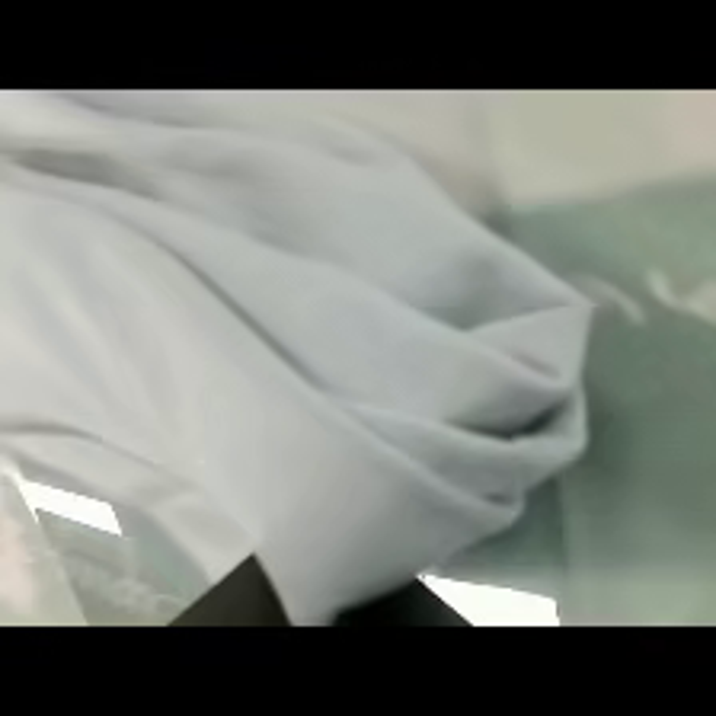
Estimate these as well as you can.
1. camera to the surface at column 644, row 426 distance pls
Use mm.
147
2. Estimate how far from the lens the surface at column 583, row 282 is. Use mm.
147
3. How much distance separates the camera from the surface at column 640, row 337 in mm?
143
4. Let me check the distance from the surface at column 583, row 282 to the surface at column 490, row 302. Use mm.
19
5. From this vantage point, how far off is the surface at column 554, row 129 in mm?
137
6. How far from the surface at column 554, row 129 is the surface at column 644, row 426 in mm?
61
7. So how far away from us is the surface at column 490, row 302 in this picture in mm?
158
